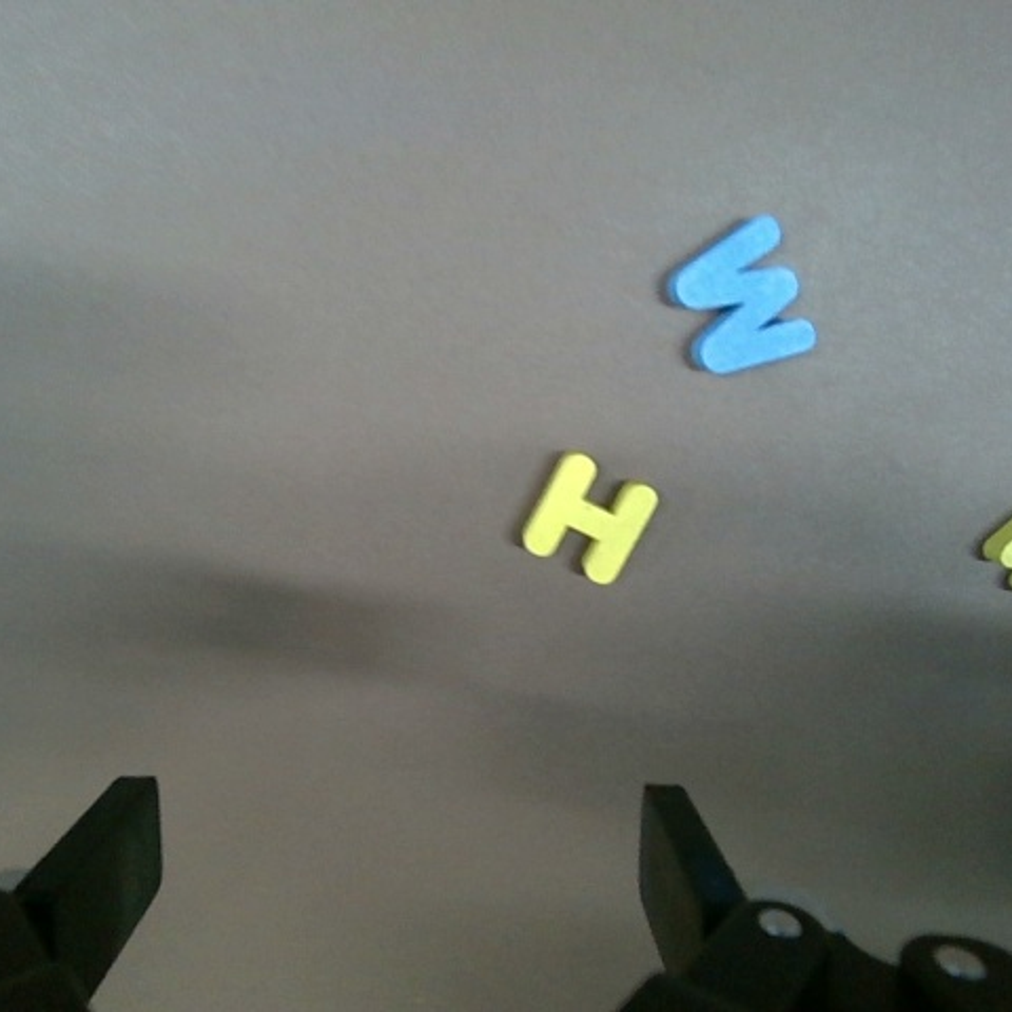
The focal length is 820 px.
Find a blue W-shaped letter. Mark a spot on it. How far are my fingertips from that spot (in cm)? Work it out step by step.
Where the fingertips would meet: pixel (402, 824), depth ≈ 16.4 cm
Blue W-shaped letter: pixel (745, 338), depth ≈ 22.3 cm
Forward = object depth - fingertip depth = 22.3 - 16.4 = 5.9 cm
Right of the fingertips ≈ 9.0 cm
Down from the fingertips ≈ -11.1 cm
Straight-line distance = √(forward² + right² + down²) = √(5.9² + 9.0² + (-11.1)²) = 15.5 cm
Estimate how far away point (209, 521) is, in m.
0.237
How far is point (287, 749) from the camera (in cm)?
25.7
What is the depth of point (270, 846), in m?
0.266
